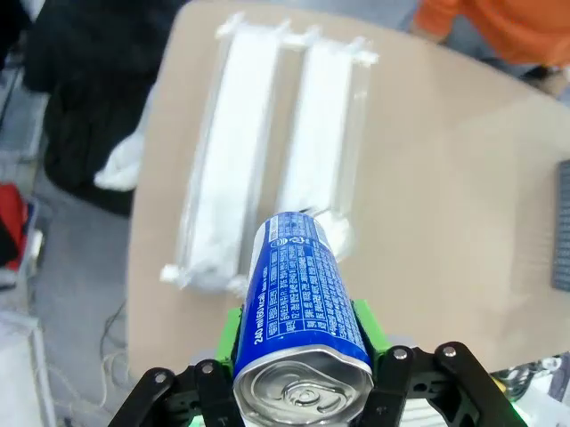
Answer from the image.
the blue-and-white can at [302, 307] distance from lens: 11 cm.
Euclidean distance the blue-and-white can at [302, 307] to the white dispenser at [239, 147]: 35 cm.
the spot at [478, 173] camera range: 49 cm.
